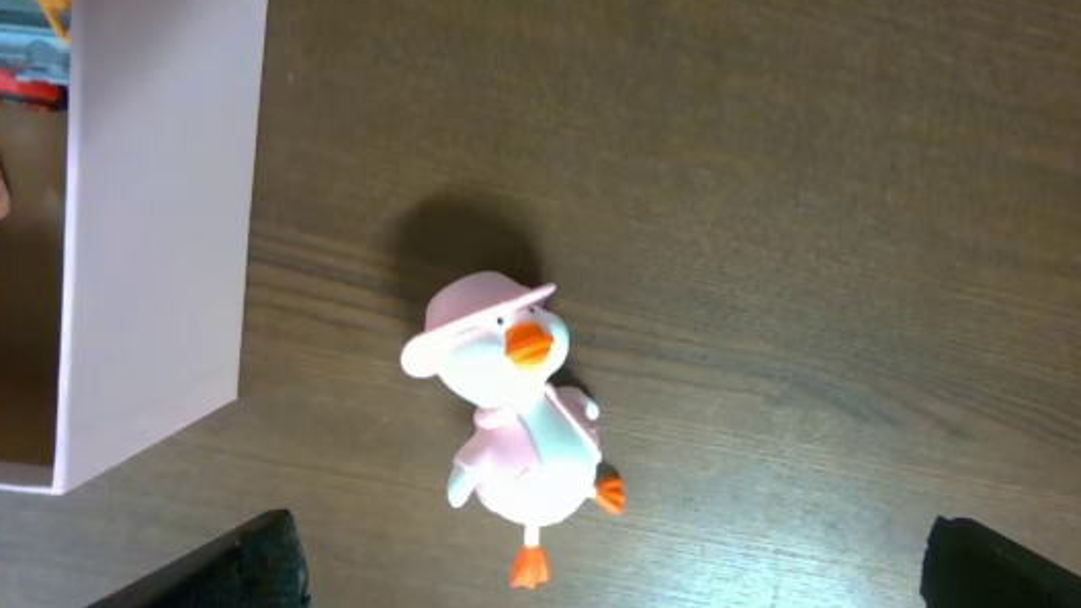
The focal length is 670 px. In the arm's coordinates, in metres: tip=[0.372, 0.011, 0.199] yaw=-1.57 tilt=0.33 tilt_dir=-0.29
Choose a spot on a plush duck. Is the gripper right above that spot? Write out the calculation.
Plush duck: pixel (490, 346)
Spot straight below the gripper: (579, 331)
Offset right in the image ≈ -0.034 m
Offset up in the image ≈ 0.002 m
Image right, in the arm's axes = (cos(yaw), sin(yaw)) = (cos(-1.57), sin(-1.57)) = (0.001, -1.000)
Image up, in the arm's axes = (-sin(yaw), cos(yaw)) = (1.000, 0.001)
Move = offset right × image right + offset up × image up = -0.034 × (0.001, -1.000) + 0.002 × (1.000, 0.001) = (0.002, 0.034) m
New position = tip + move = (0.372, 0.011) + (0.002, 0.034) = (0.374, 0.045) m
Length of the move = √(0.002² + 0.034²) = 0.034 m
Lined up (within 0.02 m)? 0.034 ≥ 0.02, so no
